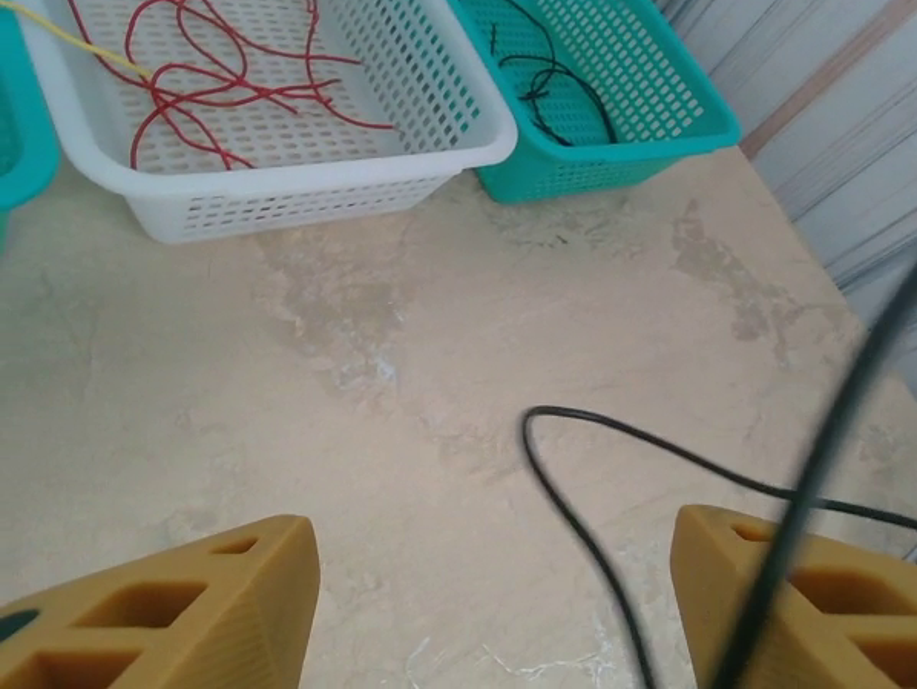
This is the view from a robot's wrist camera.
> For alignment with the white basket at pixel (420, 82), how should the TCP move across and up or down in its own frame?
Left: 0.05 metres / up: 0.03 metres
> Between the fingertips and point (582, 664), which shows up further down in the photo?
Point (582, 664)
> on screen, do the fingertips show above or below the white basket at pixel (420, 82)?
Below
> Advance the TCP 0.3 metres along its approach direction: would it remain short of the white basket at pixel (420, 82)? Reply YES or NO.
YES
